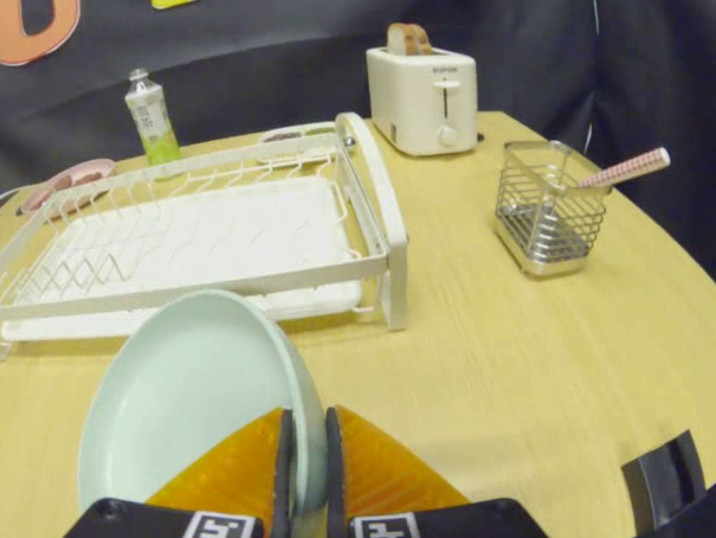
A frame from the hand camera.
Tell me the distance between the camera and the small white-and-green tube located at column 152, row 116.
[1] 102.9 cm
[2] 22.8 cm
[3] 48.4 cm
[3] 48.4 cm
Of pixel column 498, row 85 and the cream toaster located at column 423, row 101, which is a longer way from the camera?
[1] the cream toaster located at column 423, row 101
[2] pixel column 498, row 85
[2] pixel column 498, row 85
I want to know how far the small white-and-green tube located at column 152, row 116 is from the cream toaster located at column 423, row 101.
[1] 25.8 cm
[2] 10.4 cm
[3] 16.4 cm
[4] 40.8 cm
[4] 40.8 cm
